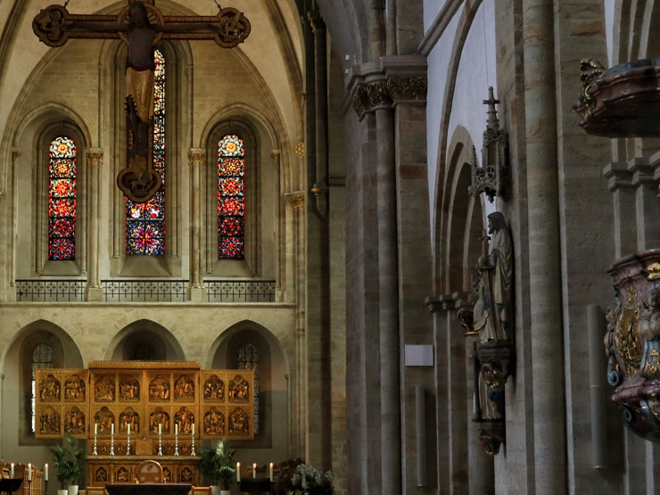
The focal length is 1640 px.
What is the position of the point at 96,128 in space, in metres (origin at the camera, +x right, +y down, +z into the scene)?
(-5.44, -2.78, 37.93)

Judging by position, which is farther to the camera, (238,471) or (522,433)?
(238,471)

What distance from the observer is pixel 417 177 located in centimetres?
2149

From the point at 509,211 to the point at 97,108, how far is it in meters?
25.1

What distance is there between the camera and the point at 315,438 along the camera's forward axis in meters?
34.2

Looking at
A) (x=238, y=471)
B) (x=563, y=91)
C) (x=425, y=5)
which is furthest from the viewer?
(x=238, y=471)

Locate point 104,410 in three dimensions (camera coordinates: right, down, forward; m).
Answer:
(-4.82, 3.50, 34.84)

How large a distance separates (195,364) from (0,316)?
492 centimetres

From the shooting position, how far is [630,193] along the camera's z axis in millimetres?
12854

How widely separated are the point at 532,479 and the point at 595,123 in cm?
426

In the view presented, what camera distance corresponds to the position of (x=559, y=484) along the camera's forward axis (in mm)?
13129

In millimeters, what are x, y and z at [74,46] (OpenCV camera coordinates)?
(-5958, -4695, 37813)

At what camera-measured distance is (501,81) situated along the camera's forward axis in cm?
1418

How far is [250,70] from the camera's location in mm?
38087

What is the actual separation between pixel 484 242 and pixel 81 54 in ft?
77.9

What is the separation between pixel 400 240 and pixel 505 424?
6.56m

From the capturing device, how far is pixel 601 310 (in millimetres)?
12998

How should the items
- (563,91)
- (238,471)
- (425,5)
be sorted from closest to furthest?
1. (563,91)
2. (425,5)
3. (238,471)

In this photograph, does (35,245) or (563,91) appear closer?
(563,91)

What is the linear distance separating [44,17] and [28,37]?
13.9 m

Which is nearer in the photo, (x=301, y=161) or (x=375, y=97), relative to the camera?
(x=375, y=97)

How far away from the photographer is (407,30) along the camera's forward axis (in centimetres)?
2184

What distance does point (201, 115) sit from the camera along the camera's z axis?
38.3 meters
